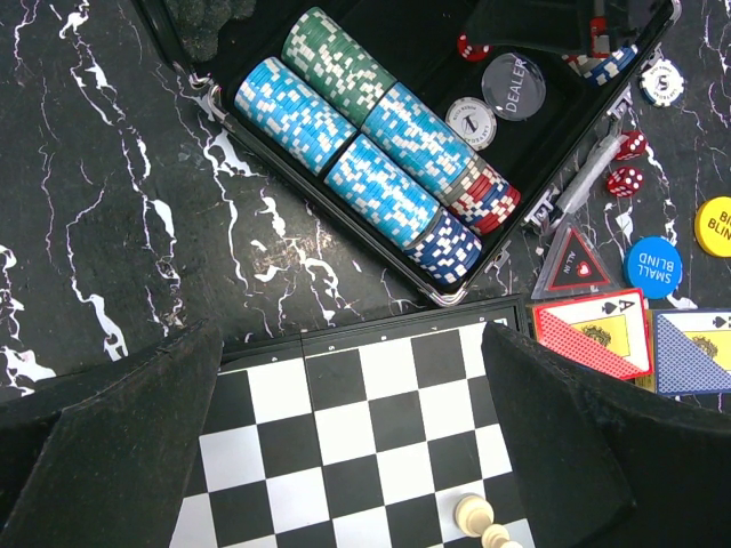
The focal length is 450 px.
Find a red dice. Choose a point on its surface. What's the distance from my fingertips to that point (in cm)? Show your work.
Where the fingertips would meet: pixel (351, 332), depth ≈ 14.9 cm
Red dice: pixel (633, 139), depth ≈ 34.1 cm
Ahead = object depth − fingertip depth = 34.1 − 14.9 = 19.2 cm
Right of the fingertips ≈ 21.4 cm
Down from the fingertips ≈ -12.4 cm
Distance = √(ahead² + right² + down²) = √(19.2² + 21.4² + (-12.4)²) = 31.3 cm
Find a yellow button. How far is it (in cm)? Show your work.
Location: (714, 214)
Edges: (712, 199), (712, 255)
Size in the image = 255 − 199 = 56 px
Physical size ≈ 4.7 cm
Depth = focal length × physical size / size in the image = 450 × 4.7 / 56 = 37.8 cm
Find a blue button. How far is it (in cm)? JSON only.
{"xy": [653, 263], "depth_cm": 35.4}
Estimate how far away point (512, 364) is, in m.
0.121
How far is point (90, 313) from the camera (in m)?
0.286
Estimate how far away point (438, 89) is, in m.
0.323
